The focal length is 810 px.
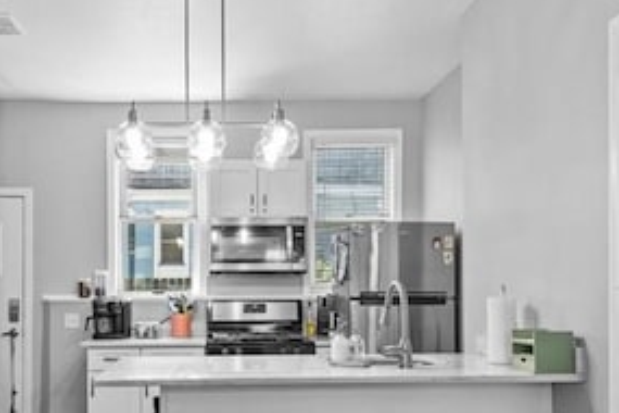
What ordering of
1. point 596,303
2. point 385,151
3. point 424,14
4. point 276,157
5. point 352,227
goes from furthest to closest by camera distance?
1. point 385,151
2. point 352,227
3. point 424,14
4. point 276,157
5. point 596,303

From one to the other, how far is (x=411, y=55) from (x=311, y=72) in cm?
72

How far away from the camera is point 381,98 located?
22.1 ft

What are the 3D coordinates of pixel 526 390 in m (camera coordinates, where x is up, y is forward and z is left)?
(-0.77, 3.48, -0.90)

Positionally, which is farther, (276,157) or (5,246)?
(5,246)

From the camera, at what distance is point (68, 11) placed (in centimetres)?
440

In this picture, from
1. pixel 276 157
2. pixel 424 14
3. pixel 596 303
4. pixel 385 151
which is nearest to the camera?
pixel 596 303

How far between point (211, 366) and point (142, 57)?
2.44m

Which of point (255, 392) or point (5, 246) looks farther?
point (5, 246)

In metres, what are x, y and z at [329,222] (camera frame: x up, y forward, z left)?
(-0.14, 6.55, -0.14)

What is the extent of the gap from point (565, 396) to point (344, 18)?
2.43 meters

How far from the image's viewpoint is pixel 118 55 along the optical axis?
5191mm

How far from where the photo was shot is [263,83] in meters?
6.08

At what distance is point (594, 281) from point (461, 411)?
0.75 meters

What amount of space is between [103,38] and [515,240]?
8.66 feet

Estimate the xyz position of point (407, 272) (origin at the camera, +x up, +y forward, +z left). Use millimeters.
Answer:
(-448, 5503, -637)

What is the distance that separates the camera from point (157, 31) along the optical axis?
4.75 metres

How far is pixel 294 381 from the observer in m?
3.25

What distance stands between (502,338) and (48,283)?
3838 millimetres

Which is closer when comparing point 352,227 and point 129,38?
point 129,38

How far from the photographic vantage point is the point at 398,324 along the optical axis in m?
5.44

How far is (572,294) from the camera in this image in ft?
11.0

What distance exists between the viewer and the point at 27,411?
6022mm
